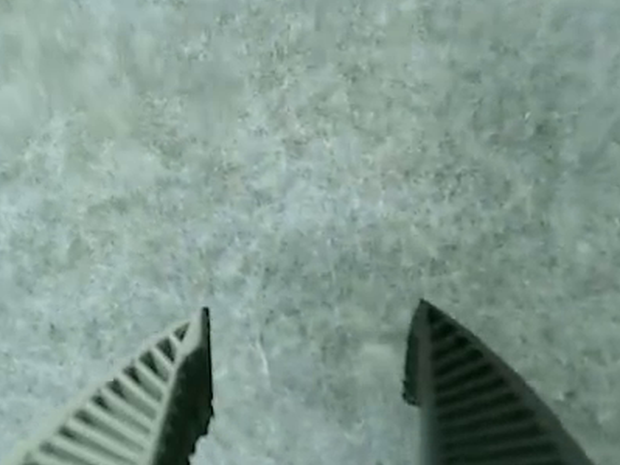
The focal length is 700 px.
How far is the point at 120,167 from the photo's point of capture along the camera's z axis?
0.20 metres

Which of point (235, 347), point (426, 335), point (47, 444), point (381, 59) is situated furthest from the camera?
point (381, 59)

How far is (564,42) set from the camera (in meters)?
0.21

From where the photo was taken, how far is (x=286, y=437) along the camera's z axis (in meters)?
0.18

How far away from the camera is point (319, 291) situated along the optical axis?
189 mm

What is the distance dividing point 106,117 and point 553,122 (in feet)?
0.42

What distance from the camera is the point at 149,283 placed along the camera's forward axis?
189 mm

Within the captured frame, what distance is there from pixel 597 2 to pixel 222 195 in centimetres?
12.7

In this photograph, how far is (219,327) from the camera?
186mm

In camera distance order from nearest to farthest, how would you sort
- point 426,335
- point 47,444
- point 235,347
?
point 47,444 → point 426,335 → point 235,347

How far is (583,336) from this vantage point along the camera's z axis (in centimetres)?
18.6

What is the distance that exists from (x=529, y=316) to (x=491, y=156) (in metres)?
0.05

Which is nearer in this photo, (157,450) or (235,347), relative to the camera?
(157,450)

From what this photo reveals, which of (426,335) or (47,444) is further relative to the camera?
(426,335)

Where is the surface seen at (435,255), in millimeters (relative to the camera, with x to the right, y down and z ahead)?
(34, 6, 192)

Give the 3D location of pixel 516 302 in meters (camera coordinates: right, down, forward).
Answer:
(0.055, 0.018, 0.188)

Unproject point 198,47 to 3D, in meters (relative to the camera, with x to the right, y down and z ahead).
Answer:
(-0.034, -0.056, 0.208)

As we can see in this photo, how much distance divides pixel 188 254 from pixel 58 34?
0.08m

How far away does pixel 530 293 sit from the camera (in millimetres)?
189

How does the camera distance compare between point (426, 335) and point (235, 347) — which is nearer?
point (426, 335)

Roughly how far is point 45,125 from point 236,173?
0.191ft

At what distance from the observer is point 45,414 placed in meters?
0.18

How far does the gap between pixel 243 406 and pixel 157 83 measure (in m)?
0.10
